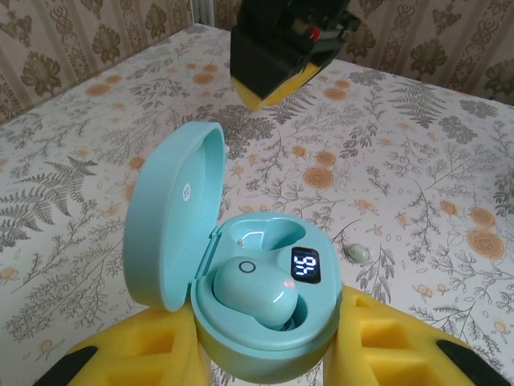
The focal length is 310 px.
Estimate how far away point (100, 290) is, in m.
0.295
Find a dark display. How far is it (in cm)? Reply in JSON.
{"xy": [306, 271], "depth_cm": 8.6}
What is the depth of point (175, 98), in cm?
52.3
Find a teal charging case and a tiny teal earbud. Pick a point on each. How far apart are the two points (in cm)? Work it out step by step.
Teal charging case: pixel (175, 248), depth ≈ 8.2 cm
Tiny teal earbud: pixel (252, 287), depth ≈ 7.2 cm
Offset across the image ≈ 2.2 cm
Depth offset = 8.2 - 7.2 = 1.0 cm
Straight-line distance = √(offset across the image² + depth offset²) = √(2.2² + 1.0²) = 2.4 cm
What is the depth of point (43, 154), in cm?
41.8
